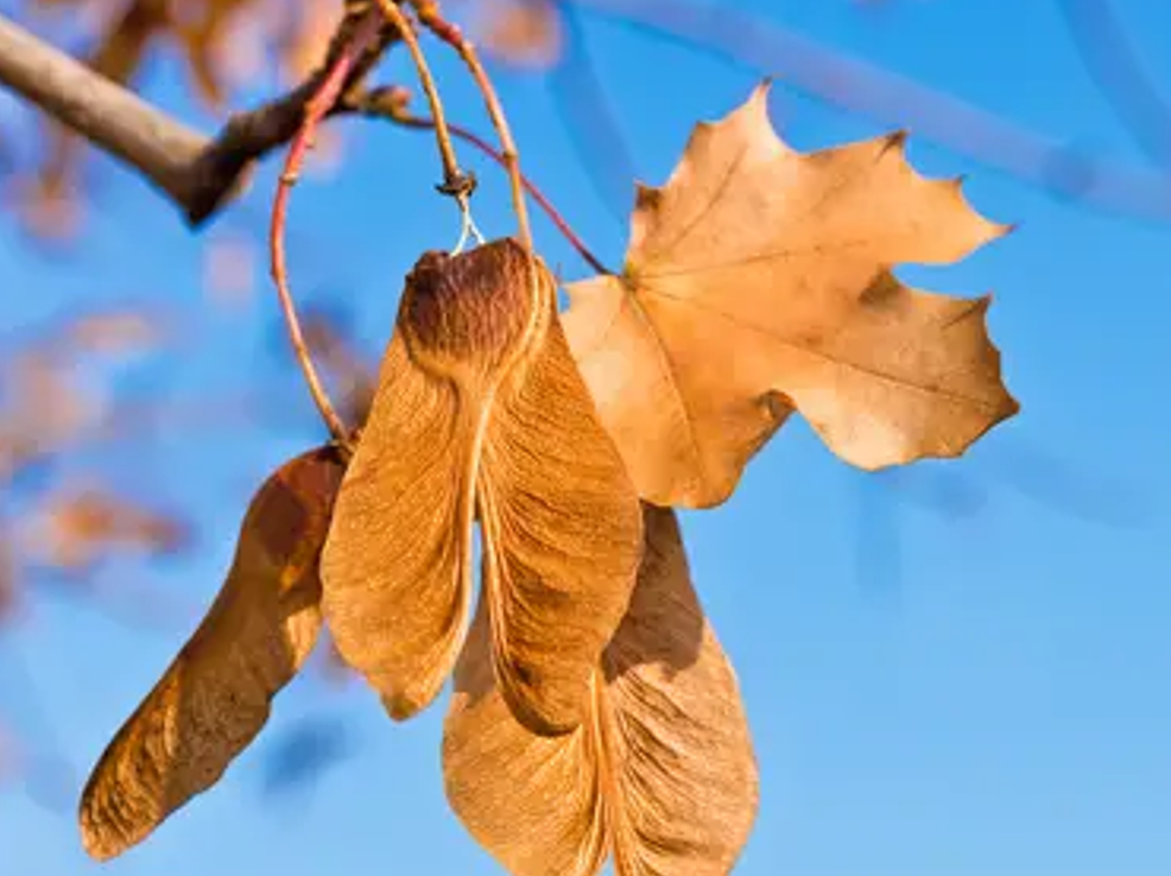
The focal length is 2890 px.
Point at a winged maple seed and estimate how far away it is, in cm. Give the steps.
Position in the image: (488, 469)
Endpoints: (482, 248), (514, 709)
Apparent size = √((514 − 482)² + (709 − 248)²) = 462 px
Real size ≈ 4.0 cm
Distance from the camera = focal length × real size ÷ apparent size = 2890 × 4.0 ÷ 462 = 25.0 cm
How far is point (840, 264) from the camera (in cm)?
28.2
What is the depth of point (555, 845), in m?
0.263
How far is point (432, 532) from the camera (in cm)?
24.9
